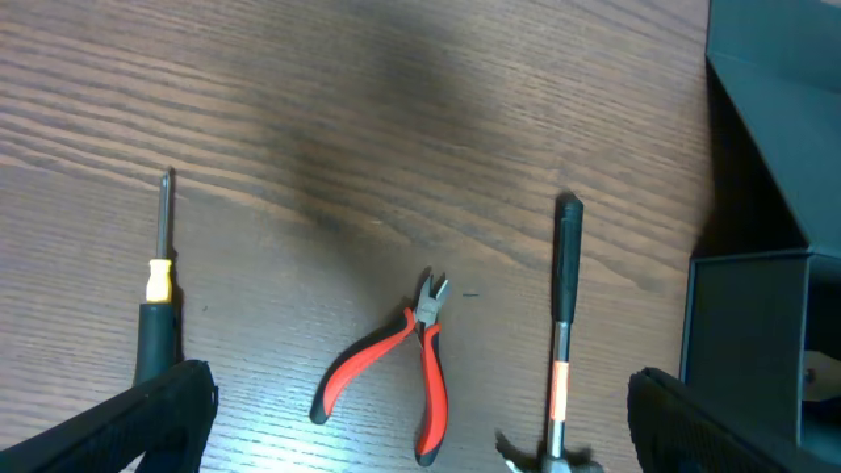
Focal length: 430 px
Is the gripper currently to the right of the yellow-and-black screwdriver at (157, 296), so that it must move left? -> Yes
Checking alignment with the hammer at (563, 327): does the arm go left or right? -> Right
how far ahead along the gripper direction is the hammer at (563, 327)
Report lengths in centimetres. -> Approximately 14.9 cm
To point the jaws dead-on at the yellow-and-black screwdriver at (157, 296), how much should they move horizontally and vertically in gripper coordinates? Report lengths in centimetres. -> Left 14.3 cm, down 5.7 cm
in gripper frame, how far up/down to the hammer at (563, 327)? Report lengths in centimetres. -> Down 10.0 cm
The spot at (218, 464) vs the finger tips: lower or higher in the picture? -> Lower
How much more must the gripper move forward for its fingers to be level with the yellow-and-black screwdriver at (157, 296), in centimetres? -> Approximately 12.0 cm
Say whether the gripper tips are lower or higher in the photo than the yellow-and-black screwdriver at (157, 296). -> Lower
